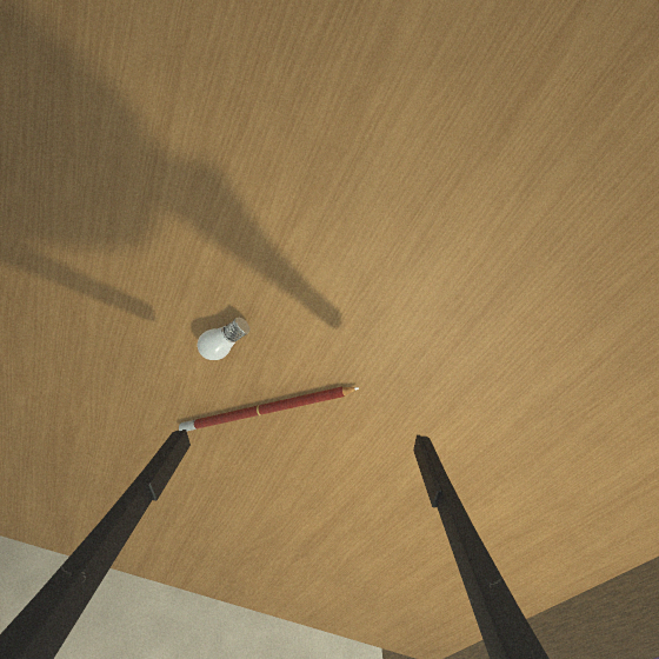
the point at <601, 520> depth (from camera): 9.3 in
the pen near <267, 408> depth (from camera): 7.4 in
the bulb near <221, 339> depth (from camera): 6.1 in
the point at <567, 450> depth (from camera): 8.0 in
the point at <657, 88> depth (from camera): 4.5 in
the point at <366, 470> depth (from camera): 8.7 in
